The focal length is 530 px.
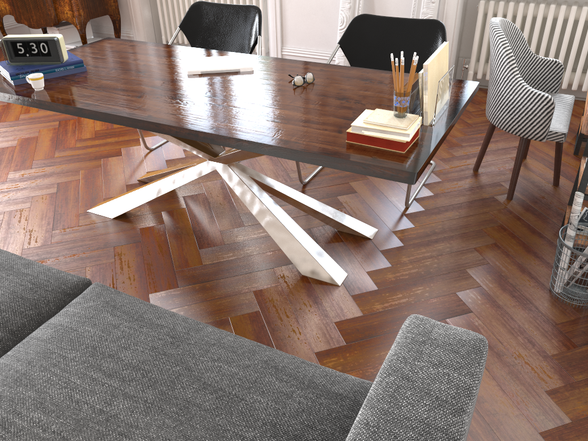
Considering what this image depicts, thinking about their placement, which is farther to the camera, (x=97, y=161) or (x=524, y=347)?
(x=97, y=161)

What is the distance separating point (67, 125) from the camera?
4.10 m

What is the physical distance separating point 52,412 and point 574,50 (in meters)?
4.28

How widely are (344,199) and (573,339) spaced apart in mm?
1398

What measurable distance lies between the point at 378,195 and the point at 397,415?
215 centimetres

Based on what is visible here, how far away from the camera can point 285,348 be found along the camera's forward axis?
81.1 inches

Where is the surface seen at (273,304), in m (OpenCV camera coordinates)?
(-0.09, 0.36, 2.28)

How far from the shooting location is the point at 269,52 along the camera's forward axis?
220 inches

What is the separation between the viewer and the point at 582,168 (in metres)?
2.42

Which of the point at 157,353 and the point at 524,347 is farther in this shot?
the point at 524,347

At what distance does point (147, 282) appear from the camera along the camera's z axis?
2.43m

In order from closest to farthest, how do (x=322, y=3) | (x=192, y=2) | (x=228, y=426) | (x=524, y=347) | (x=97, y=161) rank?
(x=228, y=426) < (x=524, y=347) < (x=97, y=161) < (x=322, y=3) < (x=192, y=2)

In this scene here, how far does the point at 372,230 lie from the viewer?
8.98 feet

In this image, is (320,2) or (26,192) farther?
(320,2)

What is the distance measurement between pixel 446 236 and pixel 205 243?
4.03 ft

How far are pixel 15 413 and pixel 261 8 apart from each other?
4545 millimetres

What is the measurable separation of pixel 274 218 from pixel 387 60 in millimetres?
1279

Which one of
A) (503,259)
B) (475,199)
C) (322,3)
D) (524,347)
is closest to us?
(524,347)

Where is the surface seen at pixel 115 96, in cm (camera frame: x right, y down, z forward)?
(-79, -54, 235)

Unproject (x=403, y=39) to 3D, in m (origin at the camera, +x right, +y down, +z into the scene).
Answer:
(0.63, -1.04, 3.07)

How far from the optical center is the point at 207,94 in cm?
235

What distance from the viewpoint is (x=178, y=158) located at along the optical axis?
356 centimetres

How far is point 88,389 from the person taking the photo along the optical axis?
1.42m
